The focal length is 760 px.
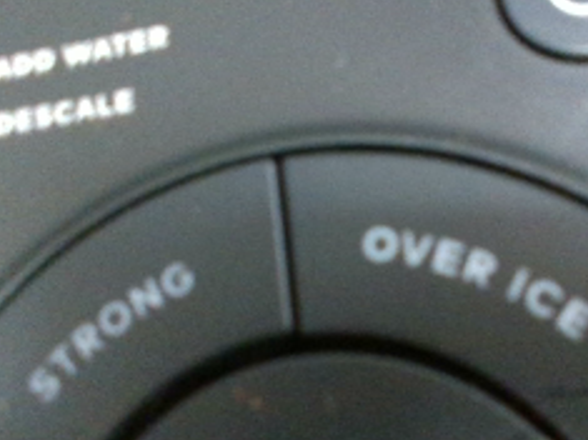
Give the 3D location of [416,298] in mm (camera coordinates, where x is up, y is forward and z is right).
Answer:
(-5, 51, 8)

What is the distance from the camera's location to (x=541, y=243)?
50 millimetres

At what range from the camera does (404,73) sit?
5.6 centimetres

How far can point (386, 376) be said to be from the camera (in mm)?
50

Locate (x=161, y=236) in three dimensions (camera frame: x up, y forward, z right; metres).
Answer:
(-0.001, 0.056, -0.010)

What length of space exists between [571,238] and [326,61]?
0.02 metres

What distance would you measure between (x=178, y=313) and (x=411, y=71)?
0.02 metres

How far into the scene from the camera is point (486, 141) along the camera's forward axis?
0.173ft

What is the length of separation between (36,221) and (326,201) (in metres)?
0.02

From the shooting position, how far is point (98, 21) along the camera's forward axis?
0.06 metres

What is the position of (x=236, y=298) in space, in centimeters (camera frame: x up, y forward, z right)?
(-0.6, 5.4, -0.4)

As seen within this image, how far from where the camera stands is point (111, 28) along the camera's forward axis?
6.2cm

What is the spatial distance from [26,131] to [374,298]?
31 mm

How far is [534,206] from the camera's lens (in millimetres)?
51

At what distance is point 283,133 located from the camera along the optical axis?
57 mm

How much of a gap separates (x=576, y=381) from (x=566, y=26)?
25 millimetres

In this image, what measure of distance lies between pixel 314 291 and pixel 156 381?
13 mm

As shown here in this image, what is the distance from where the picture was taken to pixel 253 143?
5.7 cm
